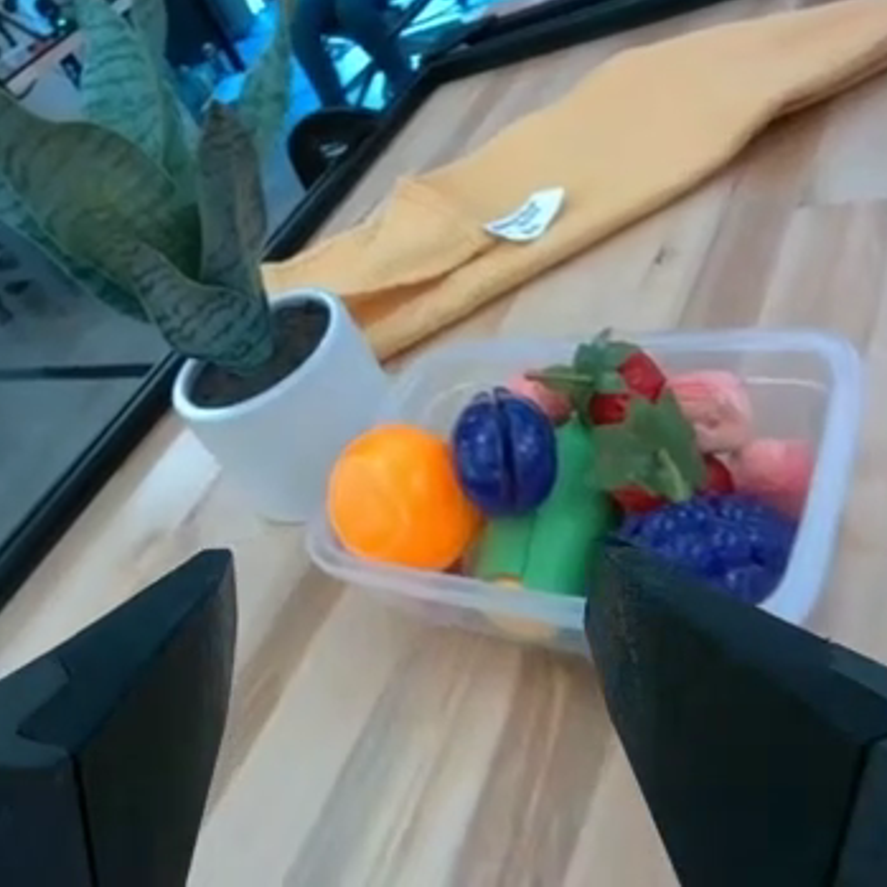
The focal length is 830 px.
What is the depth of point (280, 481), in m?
0.391
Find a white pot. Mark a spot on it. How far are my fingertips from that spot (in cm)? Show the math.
Where the fingertips would meet: at (405, 582), depth ≈ 11.0 cm
White pot: at (278, 438), depth ≈ 37.2 cm
Ahead = object depth − fingertip depth = 37.2 − 11.0 = 26.2 cm
Right of the fingertips ≈ -3.3 cm
Down from the fingertips ≈ -1.9 cm
Distance = √(ahead² + right² + down²) = √(26.2² + (-3.3)² + (-1.9)²) = 26.5 cm
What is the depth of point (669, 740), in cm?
8.3
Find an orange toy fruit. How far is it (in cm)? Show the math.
Pixel: (402, 514)
Opposite edges: (392, 563), (419, 429)
Apparent size = √((419 − 392)² + (563 − 429)²) = 137 px
Real size ≈ 4.8 cm
Distance from the camera = focal length × real size / apparent size = 830 × 4.8 / 137 = 29.1 cm
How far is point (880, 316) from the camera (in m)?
0.326
